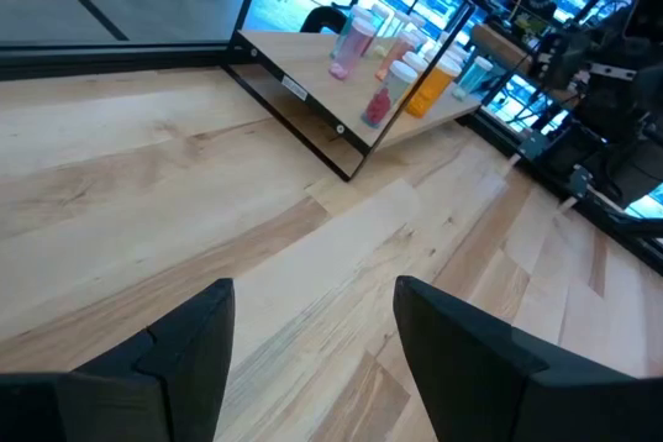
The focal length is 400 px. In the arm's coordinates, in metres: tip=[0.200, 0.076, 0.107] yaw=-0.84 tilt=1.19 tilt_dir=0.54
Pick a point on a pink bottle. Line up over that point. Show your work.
Pink bottle: pixel (363, 31)
Where the gripper would land: (188, 439)
Error right in the picture ≈ 0.094 m
Error up in the picture ≈ 0.376 m
Picture right, in the arm's axes = (cos(yaw), sin(yaw)) = (cos(-0.84), sin(-0.84)) = (0.667, -0.745)
Picture up, in the arm's axes = (-sin(yaw), cos(yaw)) = (0.745, 0.667)
Move = error right × picture right + error up × picture up = 0.094 × (0.667, -0.745) + 0.376 × (0.745, 0.667) = (0.343, 0.181) m
New position = tip + move = (0.200, 0.076) + (0.343, 0.181) = (0.543, 0.257) m
Length of the move = √(0.343² + 0.181²) = 0.388 m
Lined up before the move (within 0.02 m)? 0.388 ≥ 0.02, so no
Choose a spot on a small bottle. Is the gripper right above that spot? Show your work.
Small bottle: pixel (401, 75)
Where the gripper would land: (188, 439)
Error right in the picture ≈ 0.122 m
Error up in the picture ≈ 0.295 m
Picture right, in the arm's axes = (cos(yaw), sin(yaw)) = (cos(-0.84), sin(-0.84)) = (0.667, -0.745)
Picture up, in the arm's axes = (-sin(yaw), cos(yaw)) = (0.745, 0.667)
Move = error right × picture right + error up × picture up = 0.122 × (0.667, -0.745) + 0.295 × (0.745, 0.667) = (0.301, 0.106) m
New position = tip + move = (0.200, 0.076) + (0.301, 0.106) = (0.501, 0.182) m
Length of the move = √(0.301² + 0.106²) = 0.319 m
Lined up (within 0.02 m)? 0.319 ≥ 0.02, so no
